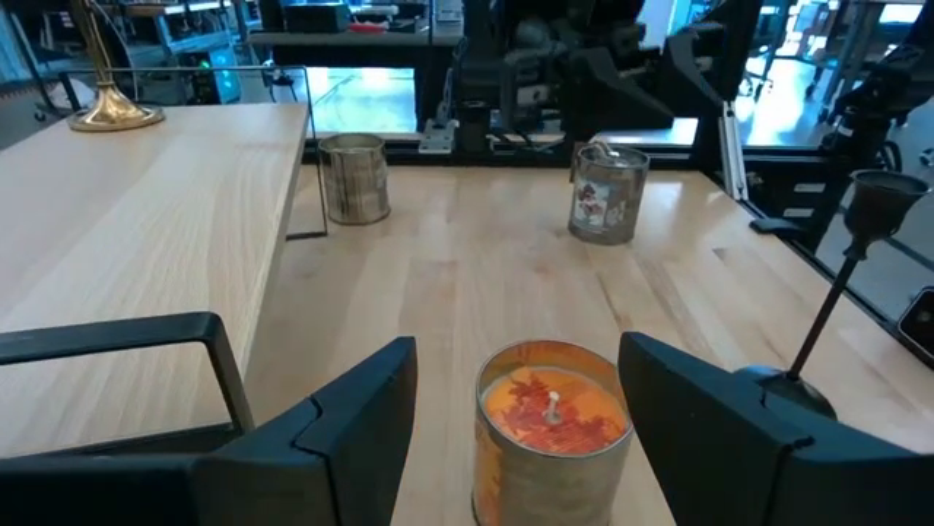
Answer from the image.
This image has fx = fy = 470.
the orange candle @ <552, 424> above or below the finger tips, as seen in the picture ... below
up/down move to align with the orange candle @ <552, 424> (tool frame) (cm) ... down by 9.5
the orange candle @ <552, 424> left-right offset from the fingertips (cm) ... right by 2.9
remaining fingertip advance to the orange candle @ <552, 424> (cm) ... 9.3
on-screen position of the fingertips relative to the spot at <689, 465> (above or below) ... above
